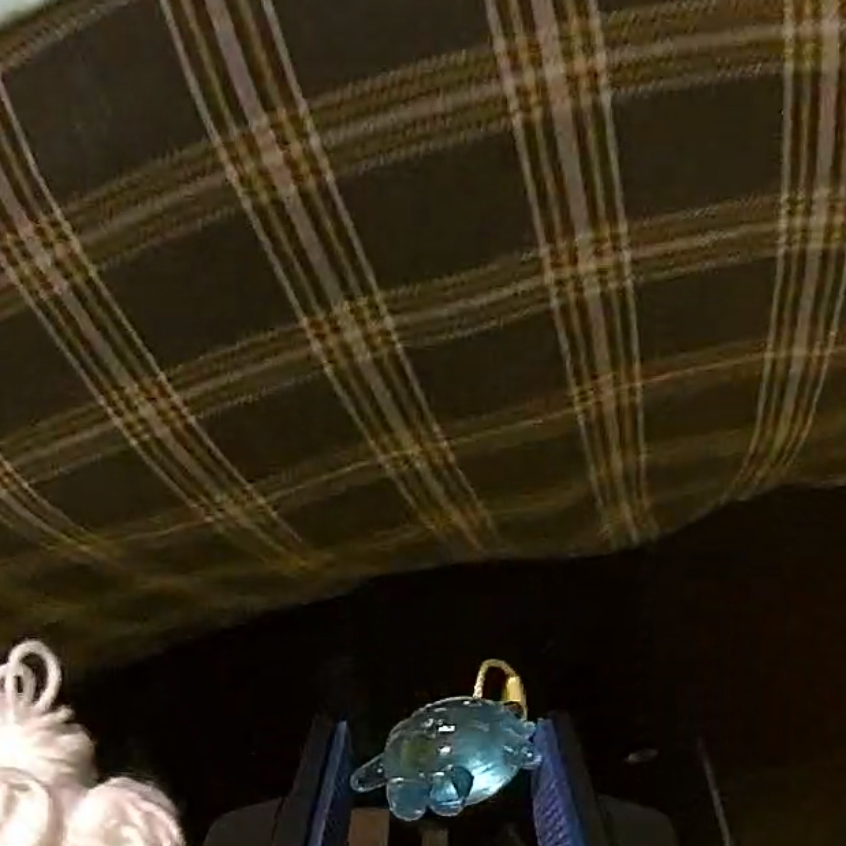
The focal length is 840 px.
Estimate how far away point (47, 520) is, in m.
0.168
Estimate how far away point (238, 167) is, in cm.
10.7
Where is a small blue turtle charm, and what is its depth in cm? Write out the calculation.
Position in the image: (451, 768)
Opposite edges: (387, 801), (525, 704)
Apparent size = sqrt((525 - 387)^2 + (801 - 704)^2) = 169 px
True size: about 2.5 cm
Depth = focal length * true size / apparent size = 840 * 2.5 / 169 = 12.4 cm
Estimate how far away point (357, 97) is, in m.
0.100
